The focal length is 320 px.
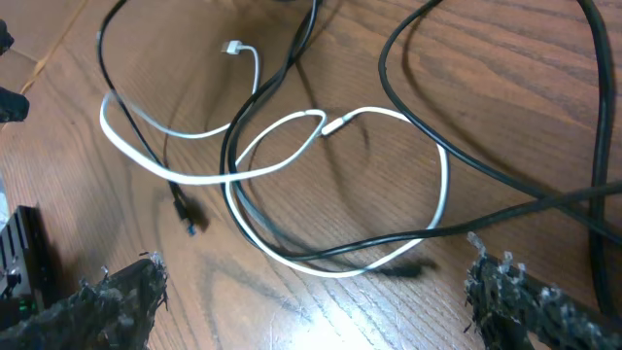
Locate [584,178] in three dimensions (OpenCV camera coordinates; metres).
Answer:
(0.138, 0.003, 0.156)

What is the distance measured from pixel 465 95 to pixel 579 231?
0.316 ft

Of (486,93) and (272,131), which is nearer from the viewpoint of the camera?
(486,93)

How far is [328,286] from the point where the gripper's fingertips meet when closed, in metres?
0.117

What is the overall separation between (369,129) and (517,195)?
0.099m

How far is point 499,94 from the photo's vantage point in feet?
0.617

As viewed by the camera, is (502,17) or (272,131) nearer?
(502,17)

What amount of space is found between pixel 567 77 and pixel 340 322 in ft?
0.628

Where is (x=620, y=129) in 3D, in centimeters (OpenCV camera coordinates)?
(15.4, -2.1, 15.5)

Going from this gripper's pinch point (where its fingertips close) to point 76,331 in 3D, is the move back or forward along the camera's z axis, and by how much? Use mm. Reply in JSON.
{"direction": "back", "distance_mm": 32}

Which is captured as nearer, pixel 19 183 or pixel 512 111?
pixel 512 111

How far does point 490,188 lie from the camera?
17.5 centimetres

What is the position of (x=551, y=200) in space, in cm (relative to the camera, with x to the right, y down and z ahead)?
(12.2, 1.4, 15.6)

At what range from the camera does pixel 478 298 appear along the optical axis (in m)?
0.091

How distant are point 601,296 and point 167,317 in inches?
11.33

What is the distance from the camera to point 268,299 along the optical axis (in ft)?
0.730

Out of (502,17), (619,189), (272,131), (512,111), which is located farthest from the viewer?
(272,131)

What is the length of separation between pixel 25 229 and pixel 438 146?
1.684 feet

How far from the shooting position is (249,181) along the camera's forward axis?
0.267 m

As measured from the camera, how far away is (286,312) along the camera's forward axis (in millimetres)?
213

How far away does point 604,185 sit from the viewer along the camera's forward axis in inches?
5.88

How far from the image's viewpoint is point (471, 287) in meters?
0.094

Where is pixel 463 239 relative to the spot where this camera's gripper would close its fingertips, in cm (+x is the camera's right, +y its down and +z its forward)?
(8.6, 0.2, 7.9)

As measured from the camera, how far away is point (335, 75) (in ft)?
0.842

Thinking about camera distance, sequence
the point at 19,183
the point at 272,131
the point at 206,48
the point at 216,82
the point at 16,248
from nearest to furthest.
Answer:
the point at 272,131 < the point at 216,82 < the point at 206,48 < the point at 16,248 < the point at 19,183

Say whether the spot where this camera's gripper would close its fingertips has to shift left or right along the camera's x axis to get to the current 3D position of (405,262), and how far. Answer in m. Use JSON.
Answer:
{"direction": "right", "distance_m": 0.058}

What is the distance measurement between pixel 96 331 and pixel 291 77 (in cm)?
24.7
